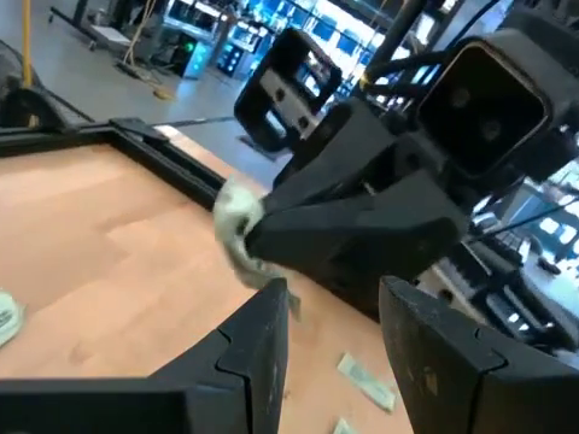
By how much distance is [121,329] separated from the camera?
278 millimetres

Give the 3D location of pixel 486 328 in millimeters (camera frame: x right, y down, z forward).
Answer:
(37, 21, 72)

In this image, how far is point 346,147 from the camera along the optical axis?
152 millimetres

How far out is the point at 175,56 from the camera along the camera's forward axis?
4819mm

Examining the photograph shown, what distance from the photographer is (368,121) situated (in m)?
0.16

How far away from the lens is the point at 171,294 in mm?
334

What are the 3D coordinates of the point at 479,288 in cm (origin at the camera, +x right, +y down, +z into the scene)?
(8.0, 3.0, 16.2)

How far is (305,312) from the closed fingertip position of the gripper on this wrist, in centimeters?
31.5

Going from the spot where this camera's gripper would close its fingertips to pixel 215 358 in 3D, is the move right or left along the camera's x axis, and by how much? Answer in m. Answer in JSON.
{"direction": "left", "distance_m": 0.024}

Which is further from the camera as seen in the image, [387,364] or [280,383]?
[387,364]

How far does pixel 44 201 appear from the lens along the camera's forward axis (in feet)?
1.14

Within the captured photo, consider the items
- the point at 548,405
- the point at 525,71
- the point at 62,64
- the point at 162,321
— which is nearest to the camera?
the point at 548,405

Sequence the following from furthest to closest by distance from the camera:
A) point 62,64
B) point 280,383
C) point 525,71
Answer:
point 62,64, point 525,71, point 280,383

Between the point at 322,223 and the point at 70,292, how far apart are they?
0.774ft

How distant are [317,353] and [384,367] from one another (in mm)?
85

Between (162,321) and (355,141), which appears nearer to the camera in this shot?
(355,141)

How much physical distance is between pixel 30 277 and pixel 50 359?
7.1 centimetres

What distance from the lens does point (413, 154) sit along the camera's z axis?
168mm

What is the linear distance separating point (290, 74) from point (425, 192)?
0.10 m

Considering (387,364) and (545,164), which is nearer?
(545,164)

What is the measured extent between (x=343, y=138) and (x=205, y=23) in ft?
18.09

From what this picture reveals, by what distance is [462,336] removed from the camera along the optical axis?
0.07 meters

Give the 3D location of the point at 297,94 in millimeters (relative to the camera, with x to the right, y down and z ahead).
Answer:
(4, -60, 192)

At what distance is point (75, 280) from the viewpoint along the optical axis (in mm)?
293

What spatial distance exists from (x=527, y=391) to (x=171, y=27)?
5291mm

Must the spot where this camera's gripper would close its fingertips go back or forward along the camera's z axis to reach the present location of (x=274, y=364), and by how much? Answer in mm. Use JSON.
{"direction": "back", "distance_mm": 31}

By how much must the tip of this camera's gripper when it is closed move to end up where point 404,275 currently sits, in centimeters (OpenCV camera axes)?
(3.5, 0.3, 4.7)
